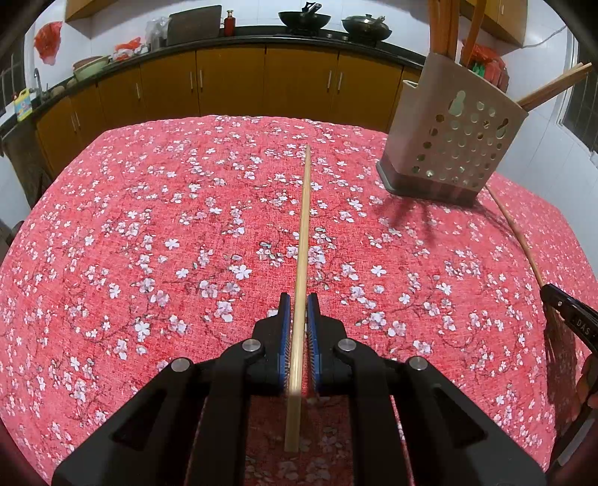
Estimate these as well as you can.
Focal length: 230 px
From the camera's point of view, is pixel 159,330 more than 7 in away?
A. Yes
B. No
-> B
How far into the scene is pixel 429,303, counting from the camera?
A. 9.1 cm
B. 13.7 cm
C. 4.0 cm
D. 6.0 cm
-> B
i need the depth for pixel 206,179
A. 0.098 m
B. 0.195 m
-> B
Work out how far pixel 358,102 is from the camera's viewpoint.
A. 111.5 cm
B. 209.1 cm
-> A
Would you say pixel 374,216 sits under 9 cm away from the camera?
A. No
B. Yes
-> A
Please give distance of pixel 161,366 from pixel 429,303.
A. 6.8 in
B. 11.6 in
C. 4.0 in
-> A
